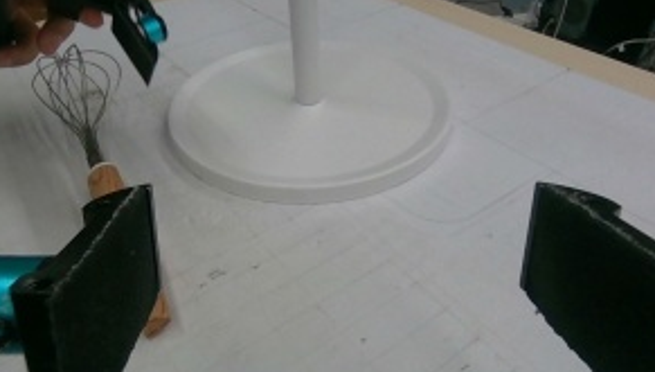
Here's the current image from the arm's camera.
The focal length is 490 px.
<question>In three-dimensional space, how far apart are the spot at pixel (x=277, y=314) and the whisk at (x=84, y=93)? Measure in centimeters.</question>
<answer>28 cm</answer>
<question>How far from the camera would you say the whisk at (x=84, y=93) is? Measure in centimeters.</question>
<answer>40 cm</answer>
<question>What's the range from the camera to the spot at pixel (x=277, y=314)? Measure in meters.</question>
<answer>0.23 m</answer>
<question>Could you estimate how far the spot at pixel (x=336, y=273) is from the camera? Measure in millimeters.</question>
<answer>251 mm</answer>
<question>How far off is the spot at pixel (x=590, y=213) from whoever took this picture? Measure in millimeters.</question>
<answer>87 mm</answer>
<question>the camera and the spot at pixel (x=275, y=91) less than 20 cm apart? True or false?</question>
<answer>false</answer>
